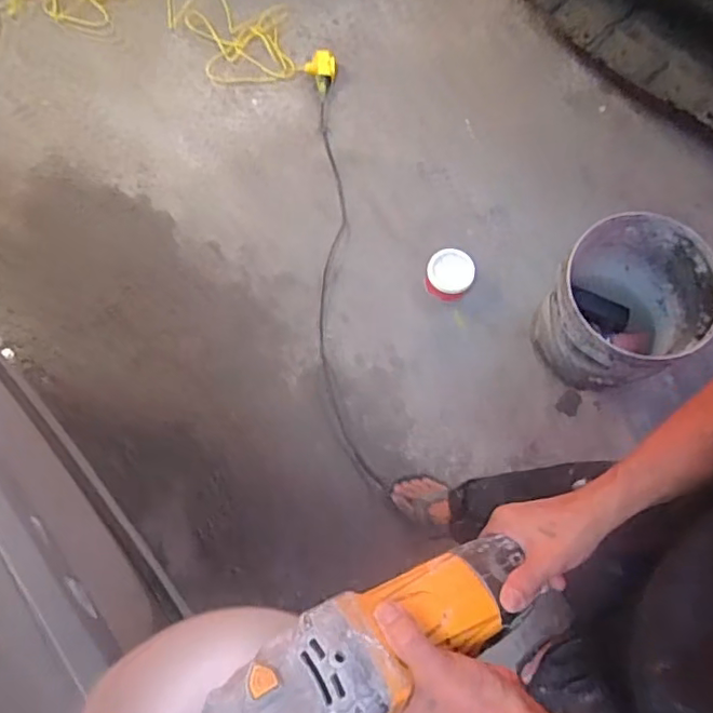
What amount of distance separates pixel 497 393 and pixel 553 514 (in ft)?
2.901

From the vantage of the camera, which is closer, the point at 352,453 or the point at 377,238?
the point at 352,453

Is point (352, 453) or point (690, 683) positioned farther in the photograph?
point (352, 453)

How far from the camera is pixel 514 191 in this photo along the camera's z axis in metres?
1.545

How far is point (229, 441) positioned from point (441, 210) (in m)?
0.752

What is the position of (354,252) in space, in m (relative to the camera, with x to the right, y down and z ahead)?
(-0.004, -0.251, 1.488)

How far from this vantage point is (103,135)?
1627 millimetres

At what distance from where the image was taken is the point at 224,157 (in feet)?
5.167

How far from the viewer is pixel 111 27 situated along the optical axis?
5.633 feet

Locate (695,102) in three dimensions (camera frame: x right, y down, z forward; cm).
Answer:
(77.0, -57.8, 141.0)

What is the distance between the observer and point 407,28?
5.661 ft

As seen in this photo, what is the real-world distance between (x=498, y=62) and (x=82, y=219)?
116.4cm

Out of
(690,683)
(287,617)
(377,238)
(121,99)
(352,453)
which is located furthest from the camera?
(121,99)

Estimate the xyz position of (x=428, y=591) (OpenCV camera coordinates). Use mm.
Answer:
(56, 182, 478)

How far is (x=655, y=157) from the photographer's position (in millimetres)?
1523

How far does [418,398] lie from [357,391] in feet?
0.457

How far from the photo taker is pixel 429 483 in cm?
132.5

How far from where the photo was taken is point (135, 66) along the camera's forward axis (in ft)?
5.511

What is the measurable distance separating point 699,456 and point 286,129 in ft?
4.475

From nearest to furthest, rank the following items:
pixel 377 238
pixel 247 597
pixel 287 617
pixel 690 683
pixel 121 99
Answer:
1. pixel 690 683
2. pixel 287 617
3. pixel 247 597
4. pixel 377 238
5. pixel 121 99

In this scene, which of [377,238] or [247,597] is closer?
[247,597]

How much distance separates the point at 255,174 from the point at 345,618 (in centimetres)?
132.0

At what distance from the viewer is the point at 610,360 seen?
1141 millimetres
